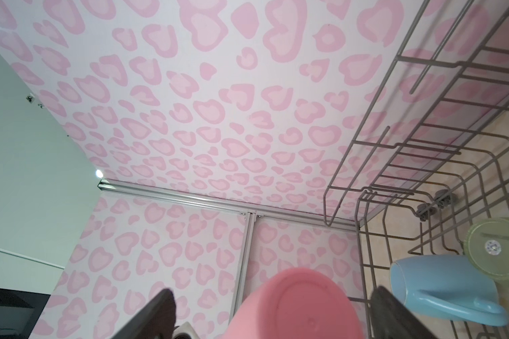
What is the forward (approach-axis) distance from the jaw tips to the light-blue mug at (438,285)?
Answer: 14.1 cm forward.
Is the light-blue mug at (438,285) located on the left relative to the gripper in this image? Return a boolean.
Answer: False
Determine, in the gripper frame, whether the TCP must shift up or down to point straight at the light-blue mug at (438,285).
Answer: Down.
